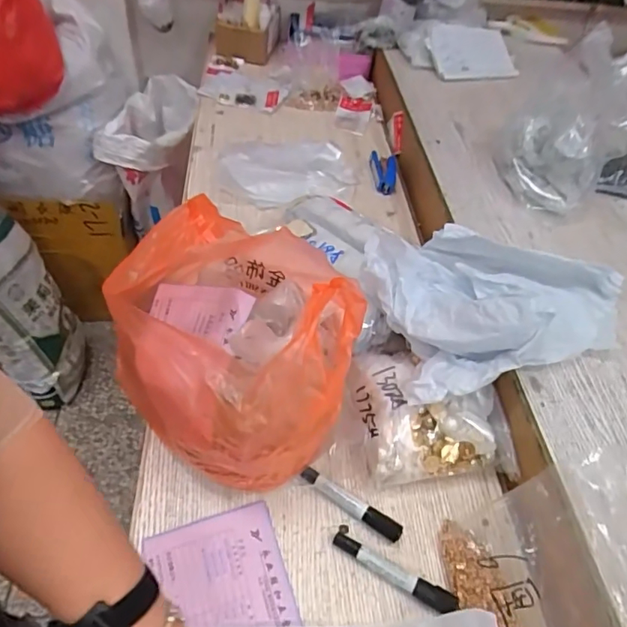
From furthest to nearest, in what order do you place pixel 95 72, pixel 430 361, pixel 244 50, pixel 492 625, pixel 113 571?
pixel 244 50 → pixel 95 72 → pixel 430 361 → pixel 492 625 → pixel 113 571

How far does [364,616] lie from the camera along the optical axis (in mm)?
515

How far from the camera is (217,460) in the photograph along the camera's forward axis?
1.716ft

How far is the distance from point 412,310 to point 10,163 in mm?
1135

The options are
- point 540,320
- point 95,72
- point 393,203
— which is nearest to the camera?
point 540,320

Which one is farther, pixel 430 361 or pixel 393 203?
pixel 393 203

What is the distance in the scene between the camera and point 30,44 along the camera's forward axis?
3.371 ft

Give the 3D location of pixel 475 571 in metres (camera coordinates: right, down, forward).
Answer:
(0.173, 0.275, 0.543)

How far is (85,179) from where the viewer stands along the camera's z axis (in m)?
1.288

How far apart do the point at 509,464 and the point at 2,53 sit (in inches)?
46.27

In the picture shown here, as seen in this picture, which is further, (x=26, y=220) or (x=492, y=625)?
(x=26, y=220)

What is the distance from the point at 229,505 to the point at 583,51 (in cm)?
89.5

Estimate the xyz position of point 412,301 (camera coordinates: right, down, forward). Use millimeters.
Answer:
(124, -14, 634)

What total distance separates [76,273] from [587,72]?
1.329 m

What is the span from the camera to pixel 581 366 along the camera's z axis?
2.084ft

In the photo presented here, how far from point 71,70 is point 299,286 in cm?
93.8

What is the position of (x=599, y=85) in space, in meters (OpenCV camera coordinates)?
(0.502, -0.400, 0.895)

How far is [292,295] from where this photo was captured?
1.961 feet

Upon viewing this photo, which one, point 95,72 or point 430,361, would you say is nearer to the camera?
point 430,361

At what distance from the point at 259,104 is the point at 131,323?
823mm

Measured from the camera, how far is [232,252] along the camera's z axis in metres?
0.633

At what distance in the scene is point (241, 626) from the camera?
19.29 inches

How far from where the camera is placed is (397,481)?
58.8 cm
